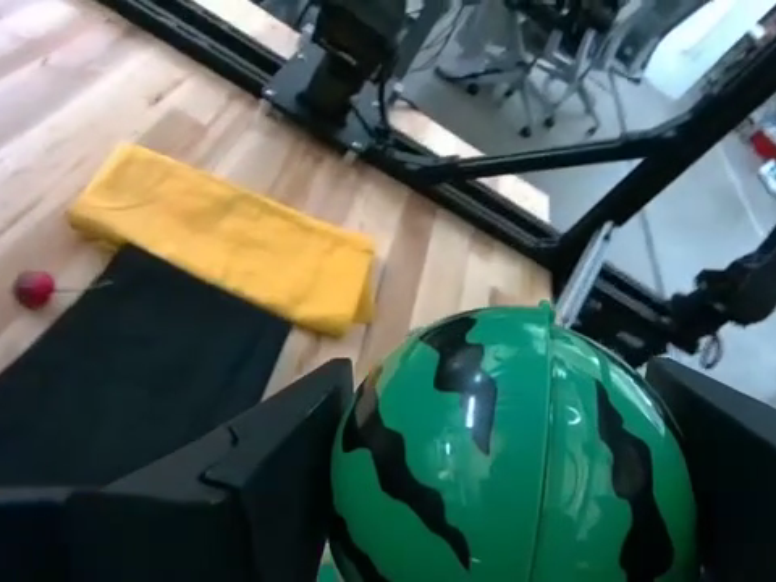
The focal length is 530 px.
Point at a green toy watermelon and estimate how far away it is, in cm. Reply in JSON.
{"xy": [511, 476], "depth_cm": 7.0}
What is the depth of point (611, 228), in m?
0.685
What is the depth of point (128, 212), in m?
0.408
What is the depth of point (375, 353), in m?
0.486
